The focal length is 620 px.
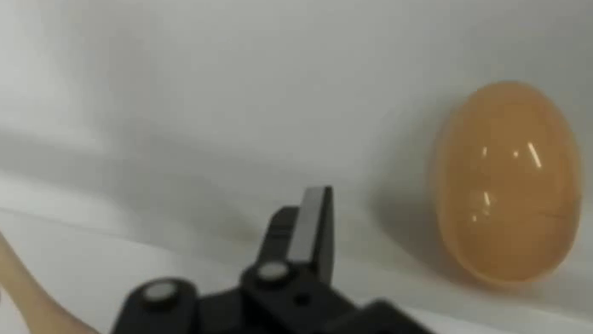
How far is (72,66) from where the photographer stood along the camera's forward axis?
212 millimetres

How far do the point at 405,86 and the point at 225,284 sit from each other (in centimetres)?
10.0

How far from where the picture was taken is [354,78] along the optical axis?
20.0cm

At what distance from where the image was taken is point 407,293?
19.8 cm

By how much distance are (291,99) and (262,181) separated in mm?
32

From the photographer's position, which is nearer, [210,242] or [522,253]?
[522,253]

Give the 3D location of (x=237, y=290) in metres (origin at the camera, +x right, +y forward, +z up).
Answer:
(-0.011, 0.121, -0.023)

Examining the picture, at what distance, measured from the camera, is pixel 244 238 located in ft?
0.659

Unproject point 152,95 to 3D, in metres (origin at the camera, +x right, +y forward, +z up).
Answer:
(-0.046, 0.212, 0.024)

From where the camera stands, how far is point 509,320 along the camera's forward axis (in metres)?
0.196

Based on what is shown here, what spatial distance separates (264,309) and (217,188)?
0.113 meters

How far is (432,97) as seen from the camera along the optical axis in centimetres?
19.9

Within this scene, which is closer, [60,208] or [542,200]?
[542,200]

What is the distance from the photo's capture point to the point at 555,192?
16.4 centimetres

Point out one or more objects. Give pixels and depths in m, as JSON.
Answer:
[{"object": "wooden spoon", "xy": [23, 291], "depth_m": 0.251}]

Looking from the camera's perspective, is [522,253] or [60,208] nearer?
[522,253]

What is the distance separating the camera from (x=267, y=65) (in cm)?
20.3

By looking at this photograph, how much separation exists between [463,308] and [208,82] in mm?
109
